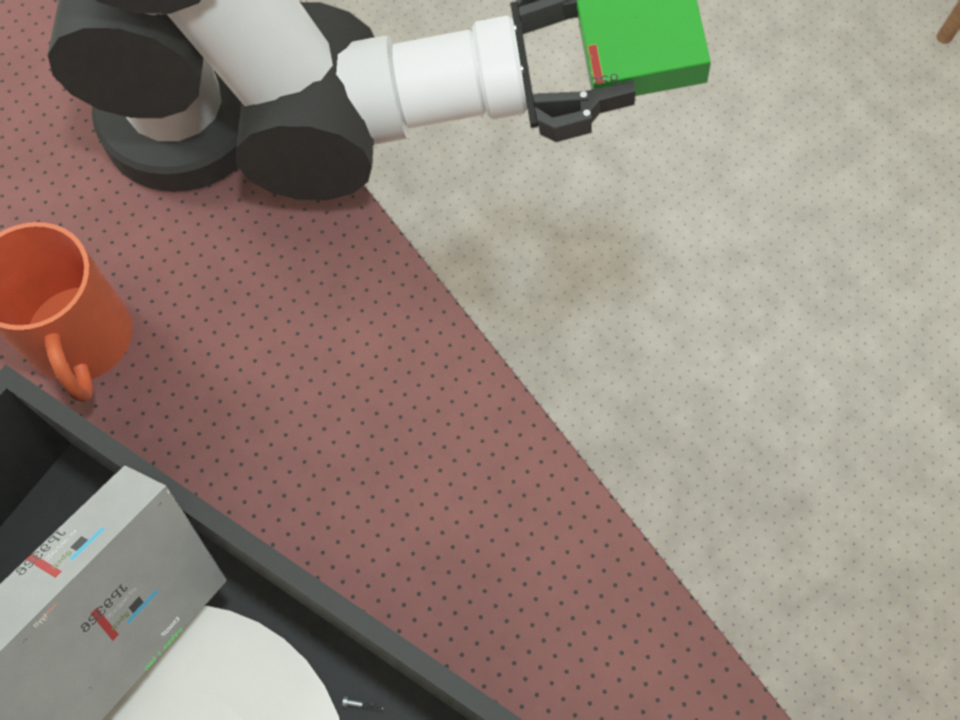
The box seen at (644, 43) appears at a camera distance of 746 mm.
In this image, the depth of the bolt seen at (360, 704) is roughly 686 mm.
The scene depth at the mug seen at (44, 291) is 789 mm.
Checking the point at (242, 623) against the point at (45, 68), the farther from the camera turns out to be the point at (45, 68).
The distance between the lens and the point at (0, 577) is 719 mm.
In camera coordinates, the point at (382, 162) has a depth of 1693 mm.
